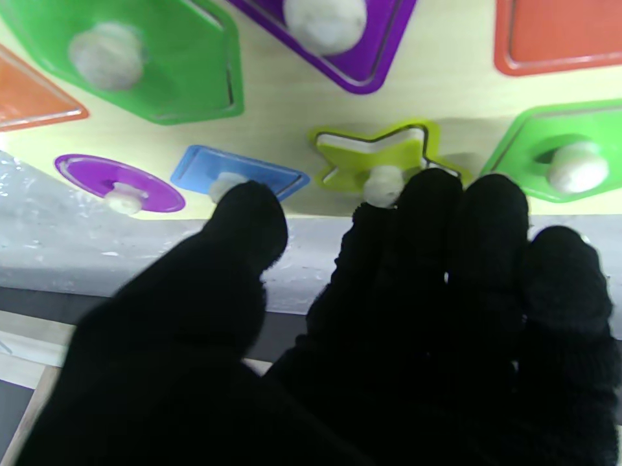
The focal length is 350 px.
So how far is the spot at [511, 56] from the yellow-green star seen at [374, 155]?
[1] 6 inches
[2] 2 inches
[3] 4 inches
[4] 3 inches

2

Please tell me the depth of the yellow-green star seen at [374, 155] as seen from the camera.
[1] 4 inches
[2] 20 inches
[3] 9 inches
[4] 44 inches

1

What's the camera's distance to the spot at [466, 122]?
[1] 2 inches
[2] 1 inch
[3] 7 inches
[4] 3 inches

4

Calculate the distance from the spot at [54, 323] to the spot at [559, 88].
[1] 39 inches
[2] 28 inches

2

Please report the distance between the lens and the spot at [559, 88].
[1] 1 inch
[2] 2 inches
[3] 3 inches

3

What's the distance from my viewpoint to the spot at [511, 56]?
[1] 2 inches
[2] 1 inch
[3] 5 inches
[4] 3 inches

4

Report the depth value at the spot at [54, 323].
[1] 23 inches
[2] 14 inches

1

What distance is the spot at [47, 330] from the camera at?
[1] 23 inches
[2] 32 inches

1

